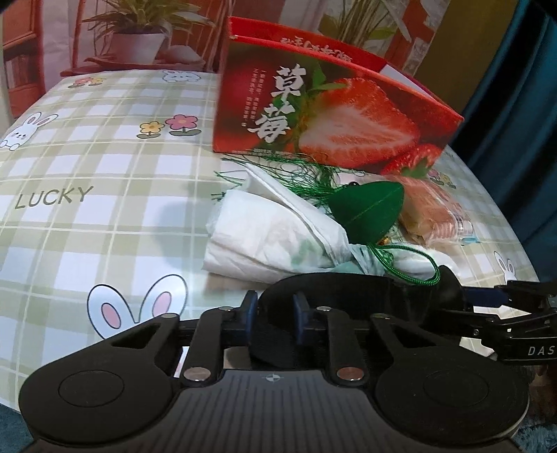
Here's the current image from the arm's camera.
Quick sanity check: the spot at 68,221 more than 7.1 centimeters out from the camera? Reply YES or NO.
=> YES
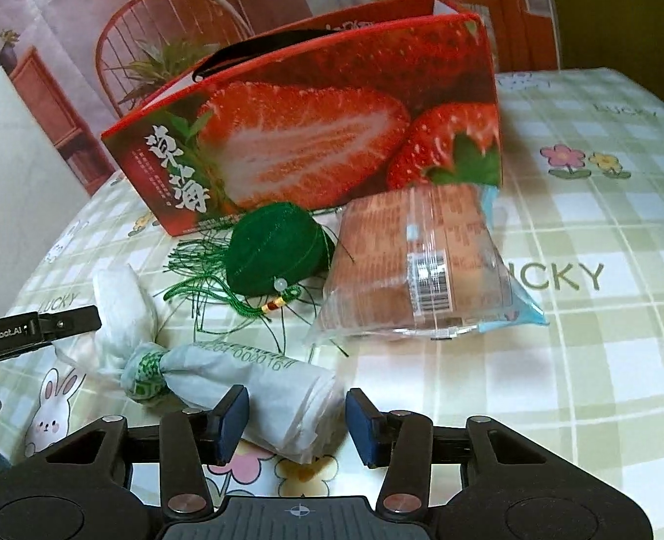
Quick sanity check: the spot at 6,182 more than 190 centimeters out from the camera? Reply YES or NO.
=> NO
